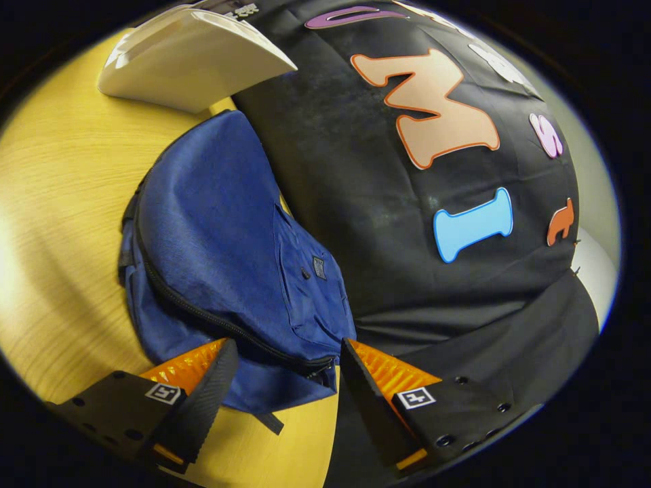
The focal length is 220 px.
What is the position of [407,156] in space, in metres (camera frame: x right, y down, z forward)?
(0.192, -0.224, 0.438)

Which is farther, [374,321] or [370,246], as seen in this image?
[374,321]

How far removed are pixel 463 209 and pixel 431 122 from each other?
0.257 meters

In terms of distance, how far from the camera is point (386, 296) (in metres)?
0.587

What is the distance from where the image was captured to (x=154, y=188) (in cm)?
9.6

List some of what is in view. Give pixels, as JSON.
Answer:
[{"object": "wooden table", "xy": [59, 202]}, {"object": "blue schoolbag", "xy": [228, 238]}, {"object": "white bookshelf", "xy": [194, 57]}]

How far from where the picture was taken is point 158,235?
9.1cm

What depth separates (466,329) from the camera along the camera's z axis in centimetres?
63.4

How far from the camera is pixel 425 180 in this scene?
457 millimetres

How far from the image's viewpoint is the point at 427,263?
1.767 ft

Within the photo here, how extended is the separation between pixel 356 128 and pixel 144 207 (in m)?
0.460

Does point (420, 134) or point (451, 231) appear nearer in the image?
point (420, 134)

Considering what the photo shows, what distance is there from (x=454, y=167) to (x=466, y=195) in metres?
0.088

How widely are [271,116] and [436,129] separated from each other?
0.389m

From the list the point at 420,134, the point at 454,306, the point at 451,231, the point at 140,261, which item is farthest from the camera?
the point at 454,306

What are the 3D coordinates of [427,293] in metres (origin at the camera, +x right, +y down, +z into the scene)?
(0.304, 0.161, 0.574)

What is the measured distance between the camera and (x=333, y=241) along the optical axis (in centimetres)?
53.6

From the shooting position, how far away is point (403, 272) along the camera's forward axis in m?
0.553
